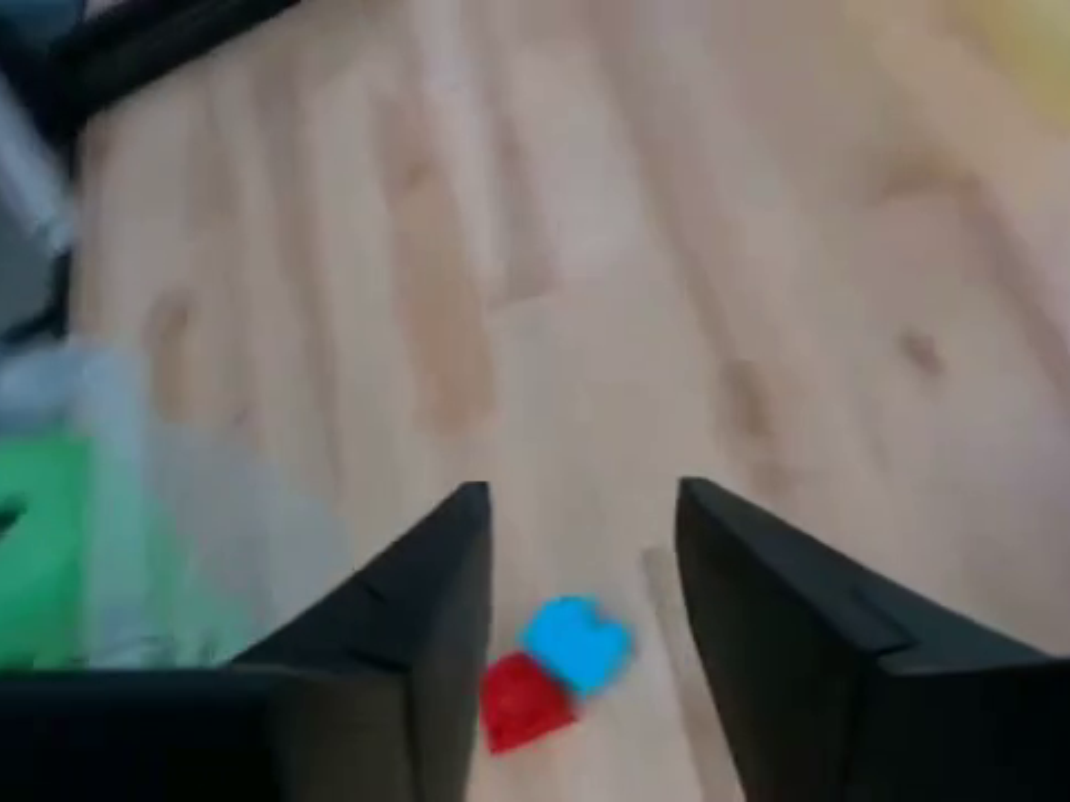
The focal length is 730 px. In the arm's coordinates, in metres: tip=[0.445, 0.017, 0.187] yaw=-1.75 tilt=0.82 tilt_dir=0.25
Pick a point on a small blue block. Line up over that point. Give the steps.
Small blue block: pixel (574, 642)
Where the gripper would land: (763, 618)
Offset right in the image: about -0.064 m
Offset up in the image: about -0.008 m
Image right, in the arm's axes = (cos(yaw), sin(yaw)) = (cos(-1.75), sin(-1.75)) = (-0.178, -0.984)
Image up, in the arm's axes = (-sin(yaw), cos(yaw)) = (0.984, -0.178)
Move = offset right * image right + offset up * image up = -0.064 * (-0.178, -0.984) + (-0.008) * (0.984, -0.178) = (0.004, 0.064) m
Goal = tip + move = (0.445, 0.017) + (0.004, 0.064) = (0.449, 0.081) m
Length of the move = sqrt(0.004^2 + 0.064^2) = 0.064 m
Lined up before the move (within 0.02 m)? 0.064 >= 0.02, so no
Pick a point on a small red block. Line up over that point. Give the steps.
Small red block: pixel (524, 700)
Where the gripper would land: (763, 618)
Offset right in the image: about -0.087 m
Offset up in the image: about -0.029 m
Image right, in the arm's axes = (cos(yaw), sin(yaw)) = (cos(-1.75), sin(-1.75)) = (-0.178, -0.984)
Image up, in the arm's axes = (-sin(yaw), cos(yaw)) = (0.984, -0.178)
Move = offset right * image right + offset up * image up = -0.087 * (-0.178, -0.984) + (-0.029) * (0.984, -0.178) = (-0.013, 0.091) m
Goal = tip + move = (0.445, 0.017) + (-0.013, 0.091) = (0.432, 0.108) m
Length of the move = sqrt((-0.013)^2 + 0.091^2) = 0.092 m
Lined up before the move (within 0.02 m)? 0.092 >= 0.02, so no
